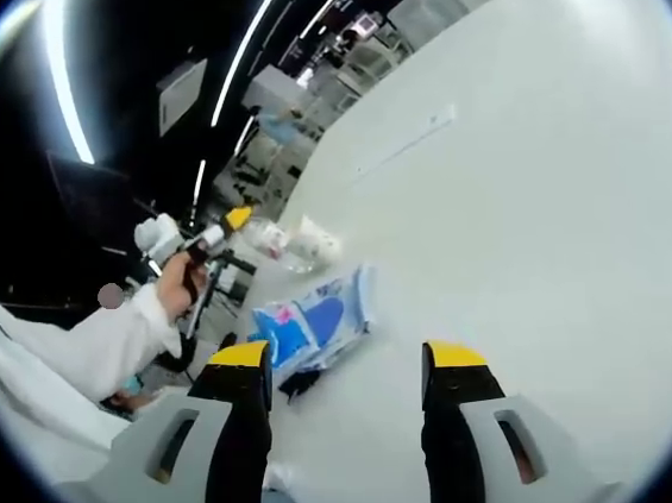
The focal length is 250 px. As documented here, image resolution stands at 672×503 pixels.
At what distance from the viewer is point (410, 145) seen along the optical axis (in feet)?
1.257

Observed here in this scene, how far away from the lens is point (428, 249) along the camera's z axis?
0.817 feet

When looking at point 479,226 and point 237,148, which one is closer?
point 479,226

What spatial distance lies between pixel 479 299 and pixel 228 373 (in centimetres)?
17.9

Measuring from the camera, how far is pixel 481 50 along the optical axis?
12.21 inches

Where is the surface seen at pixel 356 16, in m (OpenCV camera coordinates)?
(0.237, -2.930, 2.104)

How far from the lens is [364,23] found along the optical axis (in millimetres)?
2156

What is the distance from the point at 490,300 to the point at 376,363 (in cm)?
12.6

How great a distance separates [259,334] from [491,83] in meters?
0.520

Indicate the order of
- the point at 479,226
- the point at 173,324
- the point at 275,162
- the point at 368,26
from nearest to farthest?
the point at 479,226
the point at 173,324
the point at 368,26
the point at 275,162

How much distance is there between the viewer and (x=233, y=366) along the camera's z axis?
8.4 cm

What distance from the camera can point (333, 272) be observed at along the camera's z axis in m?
0.397

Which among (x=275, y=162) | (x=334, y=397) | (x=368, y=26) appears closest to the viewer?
(x=334, y=397)

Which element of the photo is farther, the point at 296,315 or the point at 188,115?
the point at 188,115

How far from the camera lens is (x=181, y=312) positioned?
321 mm

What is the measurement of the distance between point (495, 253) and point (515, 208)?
45mm

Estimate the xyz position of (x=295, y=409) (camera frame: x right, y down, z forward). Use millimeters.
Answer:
(-56, 218, 293)

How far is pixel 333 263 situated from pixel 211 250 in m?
0.198

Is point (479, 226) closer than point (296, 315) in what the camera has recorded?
Yes

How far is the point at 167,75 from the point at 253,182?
2866 mm

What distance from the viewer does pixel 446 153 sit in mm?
291

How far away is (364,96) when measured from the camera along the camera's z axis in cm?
88.0

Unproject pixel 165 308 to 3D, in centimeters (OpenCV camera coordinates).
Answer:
(-25.3, 9.0, 30.7)
